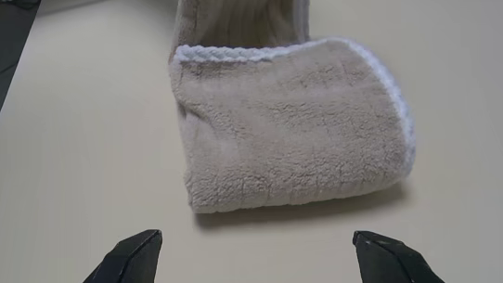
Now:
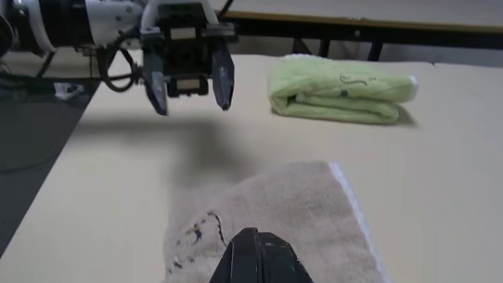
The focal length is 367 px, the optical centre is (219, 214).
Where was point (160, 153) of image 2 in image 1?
[149, 18]
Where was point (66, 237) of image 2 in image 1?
[71, 97]
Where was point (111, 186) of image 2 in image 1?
[106, 50]
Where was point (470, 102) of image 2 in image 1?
out of view
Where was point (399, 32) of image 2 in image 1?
out of view
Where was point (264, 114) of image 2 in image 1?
out of view
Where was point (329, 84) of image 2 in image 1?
out of view
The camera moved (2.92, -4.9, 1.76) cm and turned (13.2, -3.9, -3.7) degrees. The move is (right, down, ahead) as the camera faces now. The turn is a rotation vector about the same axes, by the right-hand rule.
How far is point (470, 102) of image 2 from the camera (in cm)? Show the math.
In image 1: out of view, so can't triangulate
Depth by eye ≈ 58.3 cm
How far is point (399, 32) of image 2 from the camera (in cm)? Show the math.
In image 1: out of view, so can't triangulate
Depth by eye ≈ 105.3 cm
